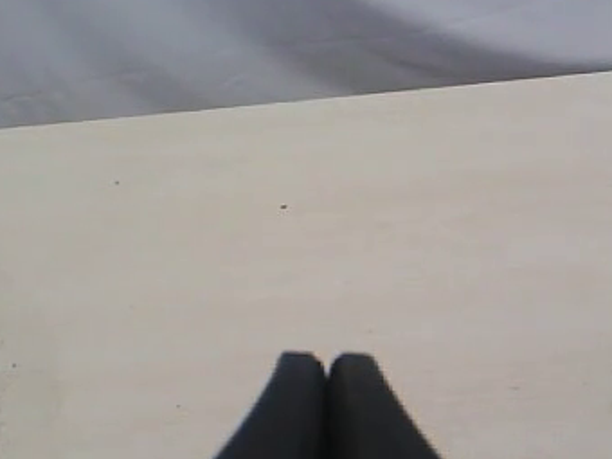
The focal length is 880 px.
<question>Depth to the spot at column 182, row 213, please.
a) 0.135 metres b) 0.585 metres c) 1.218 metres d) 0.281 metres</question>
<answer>b</answer>
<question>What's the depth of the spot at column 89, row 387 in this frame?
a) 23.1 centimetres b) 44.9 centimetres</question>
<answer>b</answer>
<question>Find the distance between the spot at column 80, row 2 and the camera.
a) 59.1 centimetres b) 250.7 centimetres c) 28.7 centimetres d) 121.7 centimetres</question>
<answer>d</answer>
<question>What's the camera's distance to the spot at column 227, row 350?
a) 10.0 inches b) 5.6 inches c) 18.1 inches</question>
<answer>c</answer>
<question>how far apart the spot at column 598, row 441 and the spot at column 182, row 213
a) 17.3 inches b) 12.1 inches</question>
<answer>b</answer>
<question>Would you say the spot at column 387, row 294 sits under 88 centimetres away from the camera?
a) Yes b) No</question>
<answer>a</answer>
